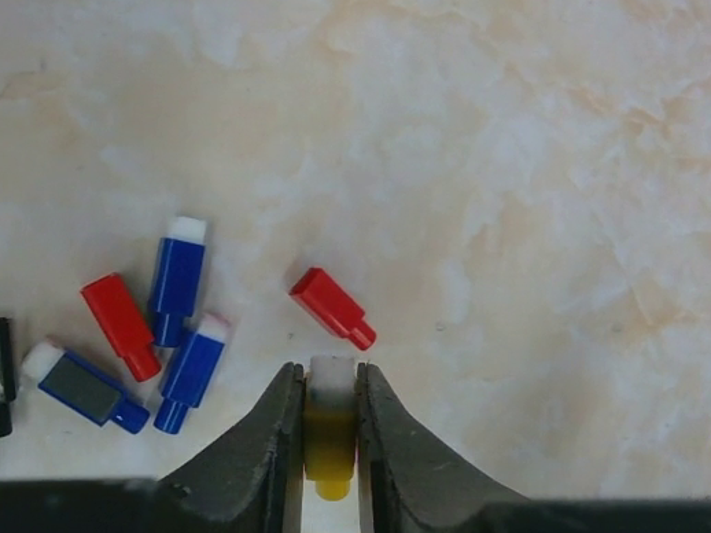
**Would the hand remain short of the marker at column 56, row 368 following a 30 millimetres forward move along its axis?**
no

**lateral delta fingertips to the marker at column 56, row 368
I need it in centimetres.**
left by 8 centimetres

